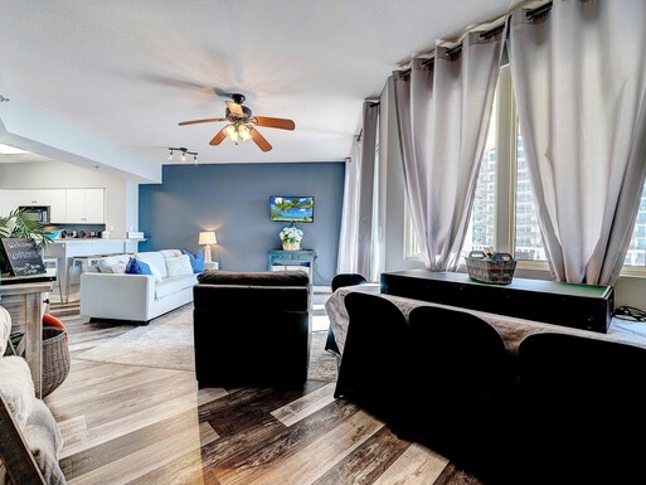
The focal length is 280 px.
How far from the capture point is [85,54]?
219 centimetres

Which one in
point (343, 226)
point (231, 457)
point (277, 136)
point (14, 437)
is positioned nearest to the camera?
point (14, 437)

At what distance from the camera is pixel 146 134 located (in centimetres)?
411

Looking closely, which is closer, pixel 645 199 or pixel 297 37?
pixel 645 199

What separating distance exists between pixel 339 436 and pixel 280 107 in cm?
330

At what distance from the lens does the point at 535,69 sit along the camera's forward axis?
1.86 m

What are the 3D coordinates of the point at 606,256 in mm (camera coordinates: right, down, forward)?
(1407, 67, 1606)

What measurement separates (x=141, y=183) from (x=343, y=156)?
4.48m

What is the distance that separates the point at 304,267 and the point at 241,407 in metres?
4.17

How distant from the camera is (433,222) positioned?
229 centimetres

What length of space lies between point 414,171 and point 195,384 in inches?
93.9

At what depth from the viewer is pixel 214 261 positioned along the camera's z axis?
6063mm

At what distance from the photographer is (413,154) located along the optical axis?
94.5 inches

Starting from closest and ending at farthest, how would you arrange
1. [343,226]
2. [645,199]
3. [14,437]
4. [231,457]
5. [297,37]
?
[14,437] < [231,457] < [645,199] < [297,37] < [343,226]

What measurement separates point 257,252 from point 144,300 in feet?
9.69

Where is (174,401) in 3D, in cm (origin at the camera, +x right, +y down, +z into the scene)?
(-101, 107, 182)

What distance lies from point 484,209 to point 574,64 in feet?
3.10

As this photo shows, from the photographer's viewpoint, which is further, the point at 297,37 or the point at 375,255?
the point at 375,255

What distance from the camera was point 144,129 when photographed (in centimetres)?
390

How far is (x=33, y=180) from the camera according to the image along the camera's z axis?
212 inches

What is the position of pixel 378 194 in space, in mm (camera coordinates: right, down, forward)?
(621, -567, 3424)

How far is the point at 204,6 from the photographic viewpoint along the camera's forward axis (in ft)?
5.82

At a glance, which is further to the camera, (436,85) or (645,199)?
(436,85)
